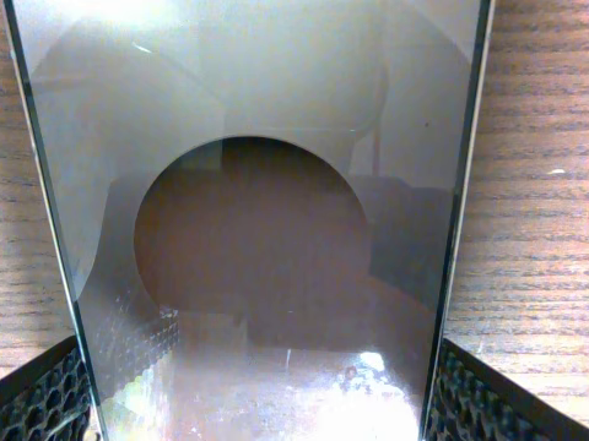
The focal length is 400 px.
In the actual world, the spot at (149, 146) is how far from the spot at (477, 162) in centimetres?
6.6cm
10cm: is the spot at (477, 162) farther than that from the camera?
no
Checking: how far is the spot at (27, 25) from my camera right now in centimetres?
6.3cm
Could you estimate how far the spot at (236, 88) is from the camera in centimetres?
6.9cm
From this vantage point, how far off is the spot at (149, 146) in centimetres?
7.2cm
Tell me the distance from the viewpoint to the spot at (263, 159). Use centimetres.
7.4cm
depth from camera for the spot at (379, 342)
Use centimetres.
9.0cm
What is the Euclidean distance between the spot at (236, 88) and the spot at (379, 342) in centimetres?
6.1cm
